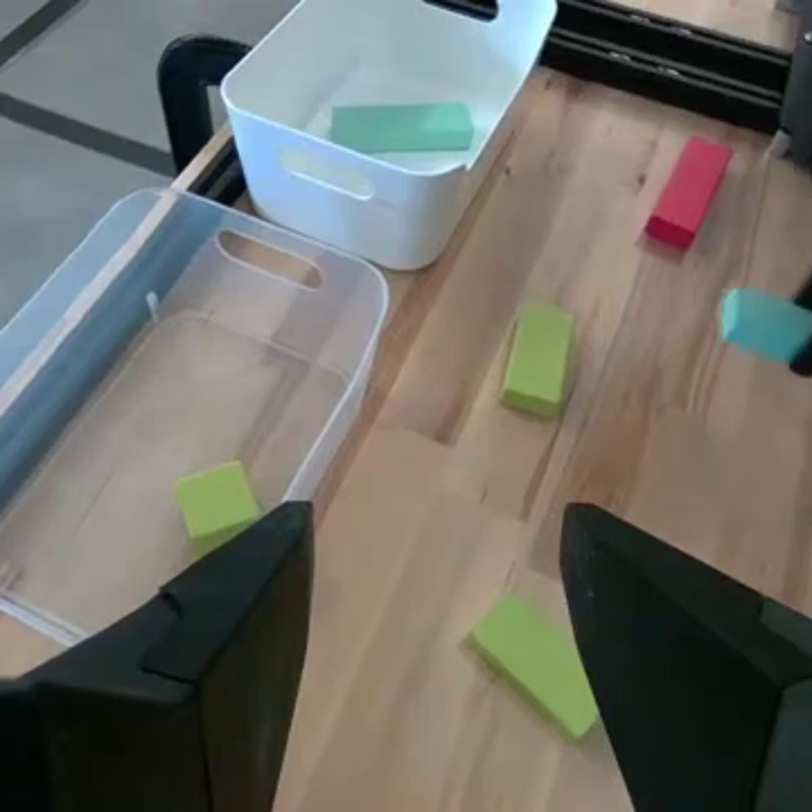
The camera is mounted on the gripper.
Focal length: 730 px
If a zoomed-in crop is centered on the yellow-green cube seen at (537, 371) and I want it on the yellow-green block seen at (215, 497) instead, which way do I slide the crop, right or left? Left
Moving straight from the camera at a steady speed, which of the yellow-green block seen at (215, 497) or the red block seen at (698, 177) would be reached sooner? The yellow-green block
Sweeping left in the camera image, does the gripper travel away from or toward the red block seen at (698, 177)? Away from
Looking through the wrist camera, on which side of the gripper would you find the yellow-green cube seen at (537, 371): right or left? Right
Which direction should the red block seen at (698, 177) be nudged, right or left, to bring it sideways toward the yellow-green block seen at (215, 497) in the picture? Left
